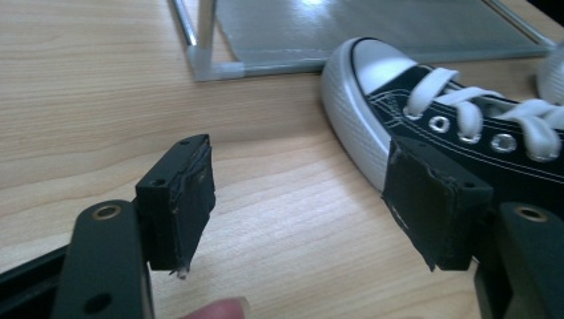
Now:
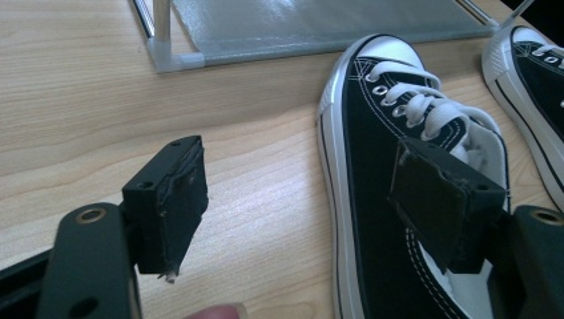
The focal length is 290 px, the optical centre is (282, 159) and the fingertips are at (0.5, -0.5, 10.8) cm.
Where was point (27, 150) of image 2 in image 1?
[58, 157]
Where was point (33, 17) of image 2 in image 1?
[78, 22]
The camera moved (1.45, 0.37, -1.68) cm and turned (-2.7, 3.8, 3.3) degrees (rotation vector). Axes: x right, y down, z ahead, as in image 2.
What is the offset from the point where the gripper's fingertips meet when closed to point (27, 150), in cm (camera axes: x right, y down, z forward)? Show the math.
Match in image 1: (58, 157)
Lens distortion: small
Without the rotation = (58, 157) rotated by (2.7, -3.8, -3.3) degrees = (25, 157)
Parallax in y = 157 − 150 = 7 px, too small to triangulate
Estimated depth ≈ 15.6 cm
Right of the camera ≈ -13.9 cm
Down from the camera ≈ -0.5 cm
From the fingertips = (right, down, depth) − fingertips = (-13.9, -0.5, 15.6) − (0.5, -0.5, 10.8) = (-14.4, 0.0, 4.8) cm
Between the fingers? no
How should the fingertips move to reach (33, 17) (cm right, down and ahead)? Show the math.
Match in image 1: (78, 22)
Lens distortion: small
Without the rotation = (78, 22) rotated by (2.7, -3.8, -3.3) degrees = (34, 11)
Parallax in y = 11 − 17 = -6 px, too small to triangulate
Estimated depth ≈ 20.6 cm
Right of the camera ≈ -17.8 cm
Down from the camera ≈ -10.2 cm
From the fingertips = (right, down, depth) − fingertips = (-17.8, -10.2, 20.6) − (0.5, -0.5, 10.8) = (-18.3, -9.7, 9.8) cm
Between the fingers? no
